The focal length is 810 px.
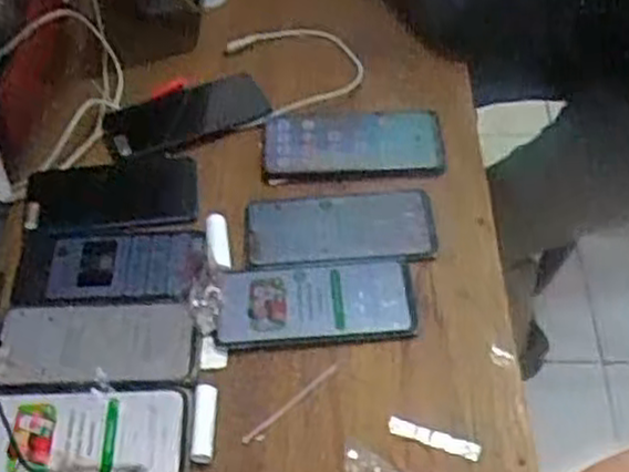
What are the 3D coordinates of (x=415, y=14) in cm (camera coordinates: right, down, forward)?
(14.0, -30.6, 112.9)

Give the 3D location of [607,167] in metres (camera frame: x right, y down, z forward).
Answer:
(0.401, -0.093, 1.130)

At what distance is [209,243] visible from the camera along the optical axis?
2.270ft

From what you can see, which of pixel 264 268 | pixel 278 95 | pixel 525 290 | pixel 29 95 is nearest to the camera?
pixel 264 268

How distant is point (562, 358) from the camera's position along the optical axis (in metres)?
1.451

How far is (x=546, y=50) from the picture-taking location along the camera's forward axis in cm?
117.5

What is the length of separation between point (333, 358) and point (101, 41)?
1.534 ft

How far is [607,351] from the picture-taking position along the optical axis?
1.437m

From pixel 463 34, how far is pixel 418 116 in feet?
1.364

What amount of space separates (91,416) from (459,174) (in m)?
0.388

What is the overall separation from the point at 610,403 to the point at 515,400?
963mm

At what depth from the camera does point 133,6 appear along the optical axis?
1007 millimetres

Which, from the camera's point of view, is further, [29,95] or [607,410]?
[607,410]

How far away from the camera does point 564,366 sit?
146.1cm

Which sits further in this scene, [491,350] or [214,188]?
[214,188]

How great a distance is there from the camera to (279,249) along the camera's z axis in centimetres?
70.1

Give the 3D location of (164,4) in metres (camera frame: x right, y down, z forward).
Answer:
(-0.182, -0.280, 0.973)

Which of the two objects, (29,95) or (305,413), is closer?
(305,413)

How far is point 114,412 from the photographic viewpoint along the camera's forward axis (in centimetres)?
60.5

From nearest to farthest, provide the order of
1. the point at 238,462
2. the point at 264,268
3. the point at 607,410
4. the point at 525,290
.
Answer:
the point at 238,462
the point at 264,268
the point at 525,290
the point at 607,410

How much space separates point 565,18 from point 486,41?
0.369 feet

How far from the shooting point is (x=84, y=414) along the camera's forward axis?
60.8cm

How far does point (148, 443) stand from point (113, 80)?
0.435 meters
